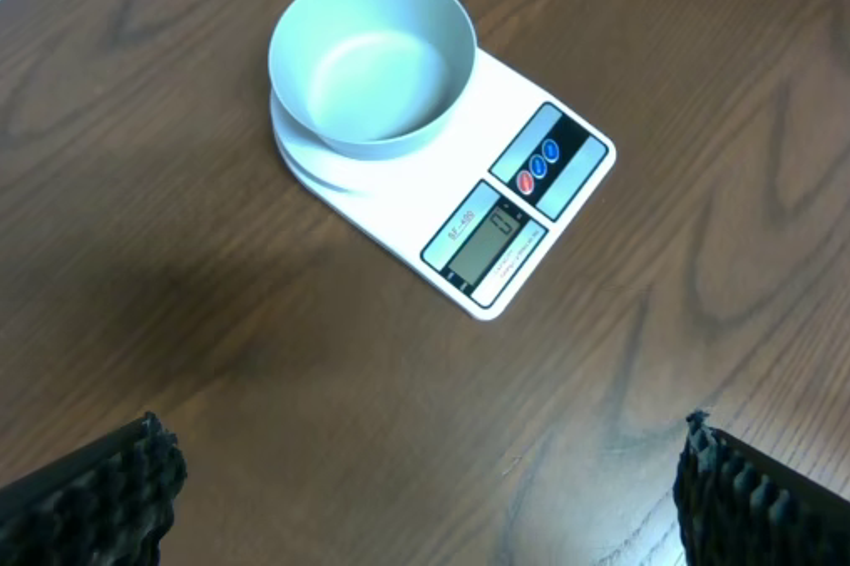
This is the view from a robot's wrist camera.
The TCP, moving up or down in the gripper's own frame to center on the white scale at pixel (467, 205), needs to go 0.047 metres down.
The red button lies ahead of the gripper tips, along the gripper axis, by 0.271 metres.
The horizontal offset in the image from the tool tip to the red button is 0.061 metres right.
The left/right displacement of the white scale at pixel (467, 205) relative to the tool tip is 0.022 metres right.
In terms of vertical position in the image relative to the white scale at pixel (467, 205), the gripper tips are further down.
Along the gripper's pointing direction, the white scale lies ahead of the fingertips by 0.259 metres.
